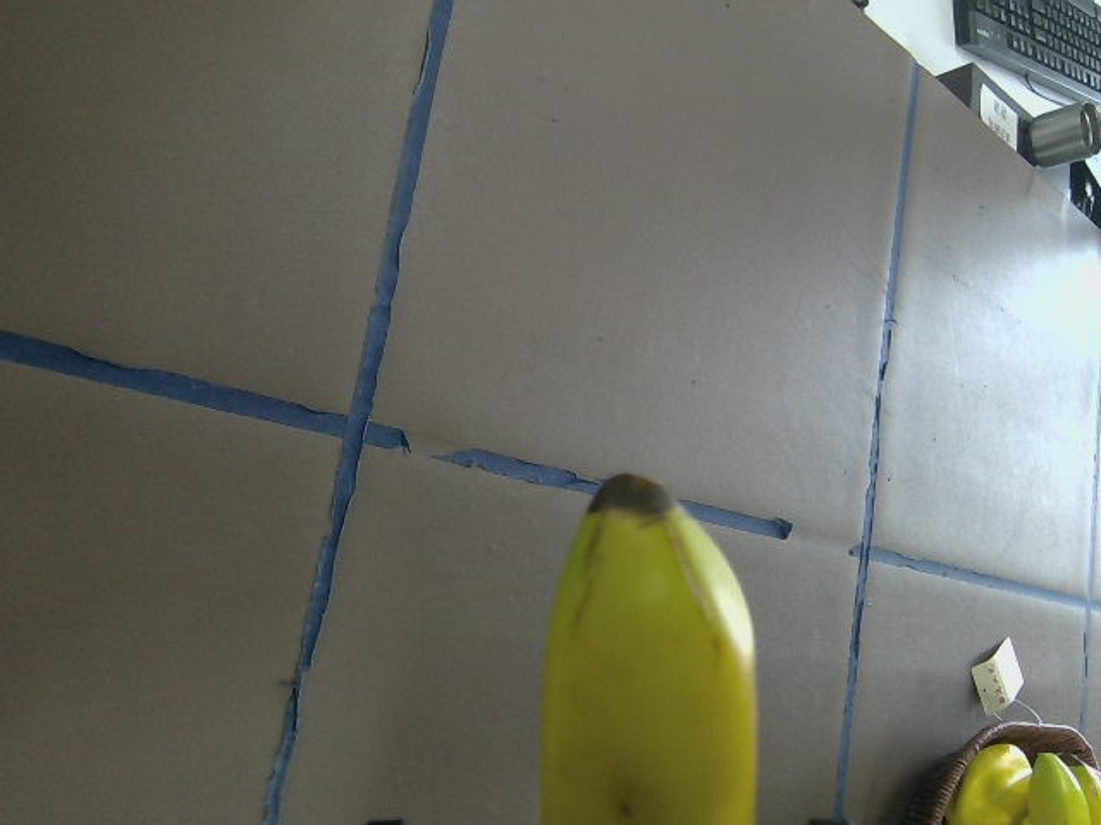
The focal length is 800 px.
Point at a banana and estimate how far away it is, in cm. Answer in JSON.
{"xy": [651, 666], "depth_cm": 13.6}
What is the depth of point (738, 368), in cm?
50.2
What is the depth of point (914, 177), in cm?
63.5
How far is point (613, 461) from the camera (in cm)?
43.9
